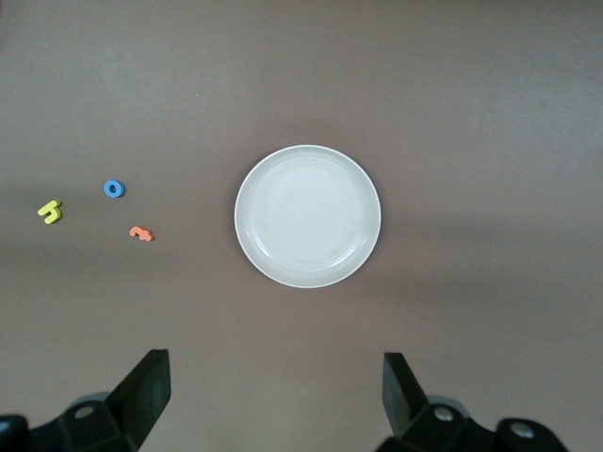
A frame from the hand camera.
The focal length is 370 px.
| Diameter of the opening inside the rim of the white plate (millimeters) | 188 |
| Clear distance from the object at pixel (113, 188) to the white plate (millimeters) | 163 |
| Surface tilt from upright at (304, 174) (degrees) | 86 |
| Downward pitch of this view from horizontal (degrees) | 77 |
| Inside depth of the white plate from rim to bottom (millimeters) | 19 |
